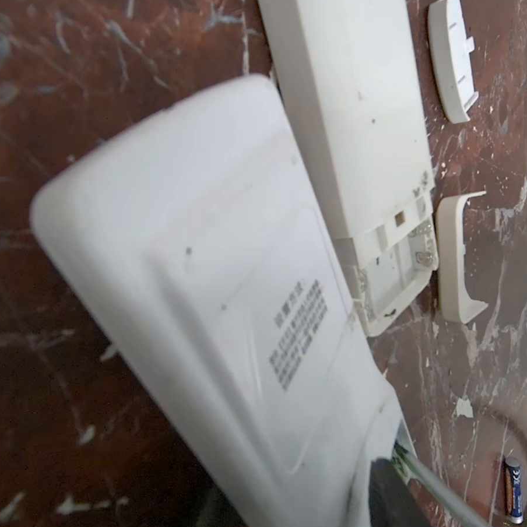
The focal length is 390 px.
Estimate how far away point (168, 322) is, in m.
0.06
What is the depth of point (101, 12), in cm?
7.4
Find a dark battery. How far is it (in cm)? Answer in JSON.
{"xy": [515, 509], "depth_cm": 27.1}
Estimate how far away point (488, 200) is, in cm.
23.2
